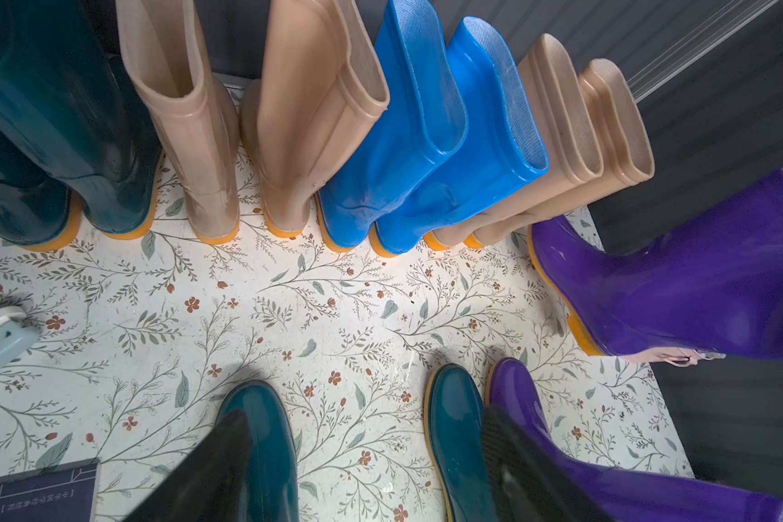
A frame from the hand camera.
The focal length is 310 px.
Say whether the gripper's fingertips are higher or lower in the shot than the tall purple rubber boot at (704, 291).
lower

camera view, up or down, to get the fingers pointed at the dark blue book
down

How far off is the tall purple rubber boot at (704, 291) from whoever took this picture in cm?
33.1 cm

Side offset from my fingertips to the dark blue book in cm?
27.6 cm left

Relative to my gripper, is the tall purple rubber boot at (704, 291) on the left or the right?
right

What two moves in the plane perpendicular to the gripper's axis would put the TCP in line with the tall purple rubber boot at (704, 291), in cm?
37.1 cm right, then 10.1 cm down

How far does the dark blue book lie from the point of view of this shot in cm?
27.4 cm

